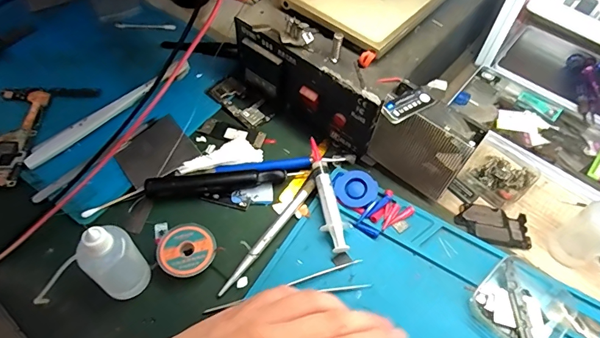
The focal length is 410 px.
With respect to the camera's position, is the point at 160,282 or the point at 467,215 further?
the point at 467,215

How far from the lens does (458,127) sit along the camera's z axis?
323 mm

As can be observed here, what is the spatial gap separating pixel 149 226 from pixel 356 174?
7.44 inches

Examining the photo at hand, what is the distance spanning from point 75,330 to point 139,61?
11.09 inches

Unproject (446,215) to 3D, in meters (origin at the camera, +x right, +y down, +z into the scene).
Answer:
(0.133, 0.042, 0.371)

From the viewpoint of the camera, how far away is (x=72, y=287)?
0.320m

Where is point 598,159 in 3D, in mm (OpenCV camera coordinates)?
(300, -9, 409)

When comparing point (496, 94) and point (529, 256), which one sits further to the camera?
point (496, 94)

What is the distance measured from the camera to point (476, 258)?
0.347m

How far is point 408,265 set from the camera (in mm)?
341

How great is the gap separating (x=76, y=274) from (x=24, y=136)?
0.162m

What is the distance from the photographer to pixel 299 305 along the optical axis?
26.5 cm

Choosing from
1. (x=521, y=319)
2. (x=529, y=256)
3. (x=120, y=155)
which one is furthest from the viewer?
(x=120, y=155)

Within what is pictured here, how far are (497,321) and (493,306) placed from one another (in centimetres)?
1.1

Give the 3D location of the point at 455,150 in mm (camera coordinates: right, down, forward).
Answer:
(130, -16, 340)

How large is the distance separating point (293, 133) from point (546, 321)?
0.271m

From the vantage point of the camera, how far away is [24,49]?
0.466 metres

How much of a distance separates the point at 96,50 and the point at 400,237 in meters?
0.398

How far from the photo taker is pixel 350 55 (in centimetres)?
35.6

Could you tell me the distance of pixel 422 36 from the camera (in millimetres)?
379

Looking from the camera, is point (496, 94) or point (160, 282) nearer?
point (160, 282)

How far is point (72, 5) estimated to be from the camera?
1.703ft

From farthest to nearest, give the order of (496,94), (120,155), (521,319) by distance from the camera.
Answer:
1. (496,94)
2. (120,155)
3. (521,319)
